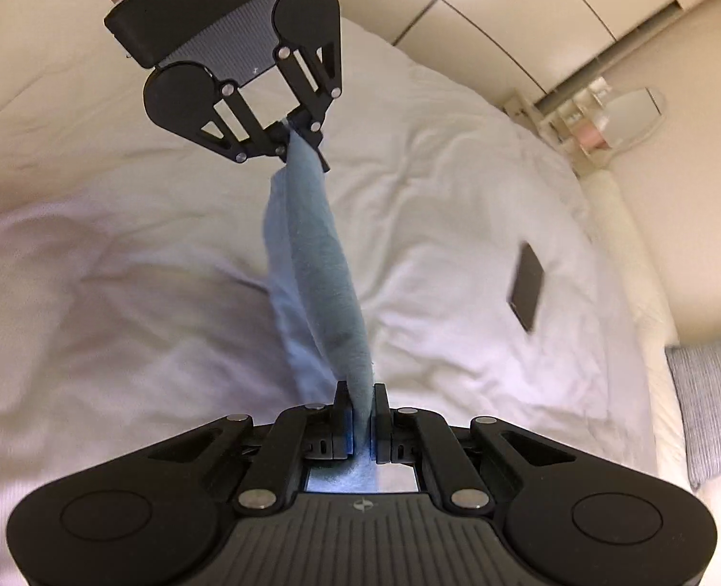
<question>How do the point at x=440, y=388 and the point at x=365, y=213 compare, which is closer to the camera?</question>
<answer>the point at x=440, y=388</answer>
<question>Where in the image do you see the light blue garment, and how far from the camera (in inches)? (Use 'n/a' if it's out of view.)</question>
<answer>x=325, y=285, 5.5in</answer>
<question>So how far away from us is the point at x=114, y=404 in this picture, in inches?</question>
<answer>approximately 8.6in</answer>
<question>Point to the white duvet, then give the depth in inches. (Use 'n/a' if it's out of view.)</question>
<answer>x=440, y=189, 22.9in</answer>
